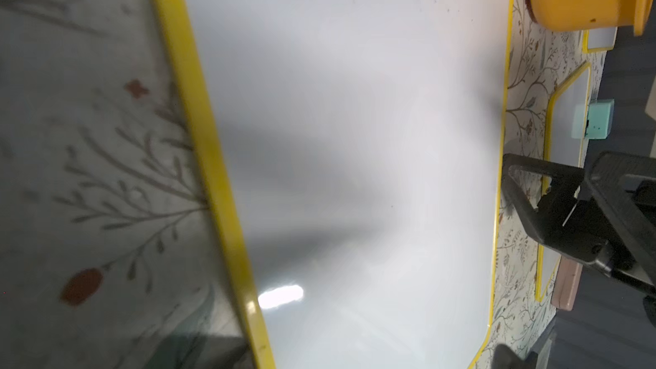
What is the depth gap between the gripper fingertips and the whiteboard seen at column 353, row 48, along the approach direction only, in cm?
The fingertips would come level with the whiteboard seen at column 353, row 48 after a forward move of 5.6 cm.
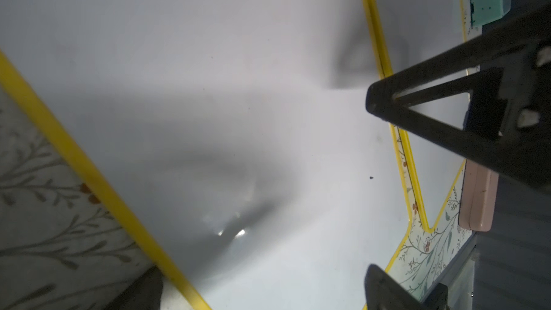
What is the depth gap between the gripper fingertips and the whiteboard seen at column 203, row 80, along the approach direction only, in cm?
The fingertips would come level with the whiteboard seen at column 203, row 80 after a forward move of 4.2 cm.
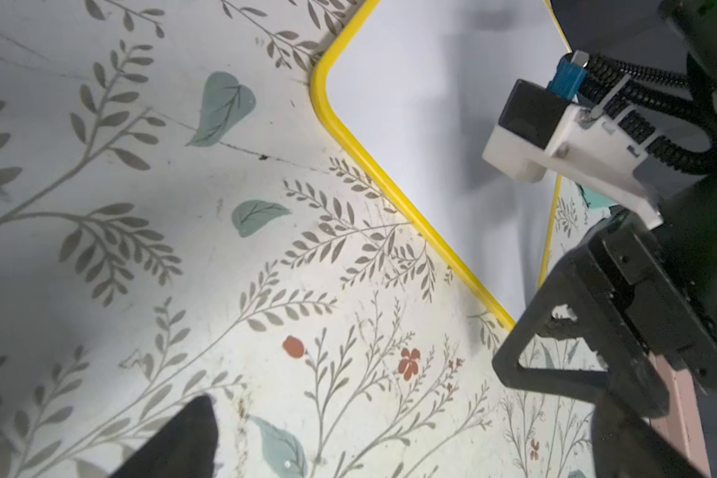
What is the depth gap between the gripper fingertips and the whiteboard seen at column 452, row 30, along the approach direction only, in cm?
The fingertips would come level with the whiteboard seen at column 452, row 30 after a forward move of 22.3 cm.
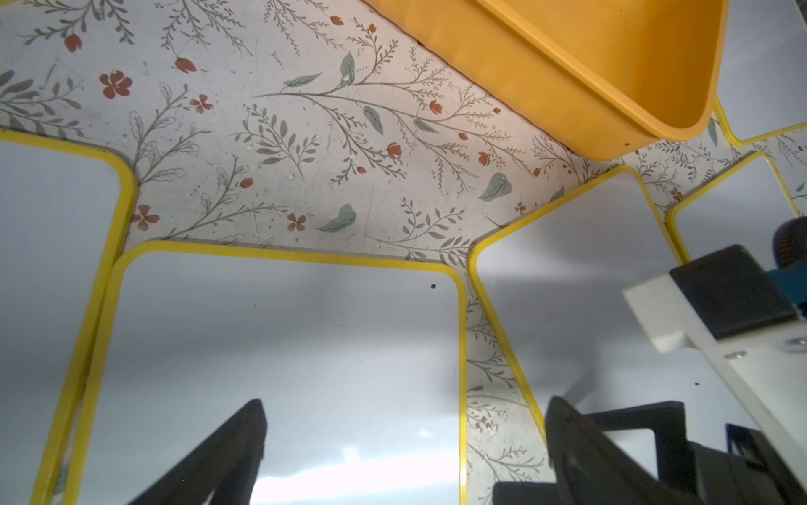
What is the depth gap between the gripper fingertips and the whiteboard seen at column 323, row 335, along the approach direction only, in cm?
The fingertips would come level with the whiteboard seen at column 323, row 335 after a forward move of 7.7 cm.
